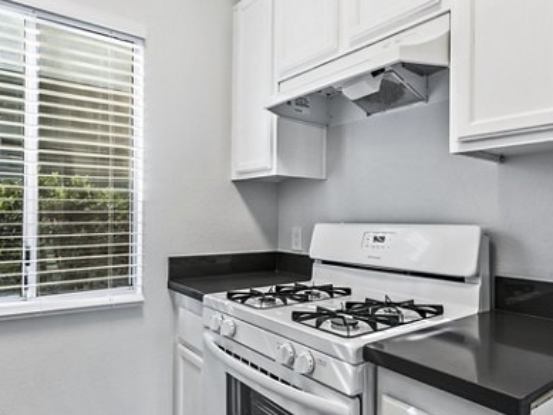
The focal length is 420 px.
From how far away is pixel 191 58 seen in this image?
6.84 ft

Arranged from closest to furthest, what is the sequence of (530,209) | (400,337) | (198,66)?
(400,337) < (530,209) < (198,66)

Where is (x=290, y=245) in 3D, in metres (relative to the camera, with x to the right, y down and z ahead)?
(0.07, 0.21, 2.37)

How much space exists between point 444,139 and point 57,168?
156 centimetres

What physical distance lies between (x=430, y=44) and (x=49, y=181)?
150 centimetres

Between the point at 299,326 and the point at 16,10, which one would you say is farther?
the point at 16,10

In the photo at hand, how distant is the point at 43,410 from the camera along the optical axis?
1.65 meters

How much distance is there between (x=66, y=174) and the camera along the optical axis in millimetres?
1729

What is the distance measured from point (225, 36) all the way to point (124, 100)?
666 mm

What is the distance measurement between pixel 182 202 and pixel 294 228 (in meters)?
0.65

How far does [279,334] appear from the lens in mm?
1294

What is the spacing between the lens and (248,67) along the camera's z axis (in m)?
2.12

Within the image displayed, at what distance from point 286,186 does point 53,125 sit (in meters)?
1.23

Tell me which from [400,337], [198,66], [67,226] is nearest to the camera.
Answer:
[400,337]

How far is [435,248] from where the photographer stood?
156 centimetres

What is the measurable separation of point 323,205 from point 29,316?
4.62ft

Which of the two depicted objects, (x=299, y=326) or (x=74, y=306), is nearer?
(x=299, y=326)

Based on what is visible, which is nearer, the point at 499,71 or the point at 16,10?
the point at 499,71

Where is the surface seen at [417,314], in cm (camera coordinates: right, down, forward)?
(45, 35, 141)

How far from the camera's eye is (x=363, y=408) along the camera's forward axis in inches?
42.3

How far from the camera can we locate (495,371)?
93cm

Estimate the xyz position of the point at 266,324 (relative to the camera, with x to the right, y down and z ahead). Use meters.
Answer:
(-0.03, 0.37, 1.34)

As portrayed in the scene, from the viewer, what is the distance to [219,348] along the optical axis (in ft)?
5.16
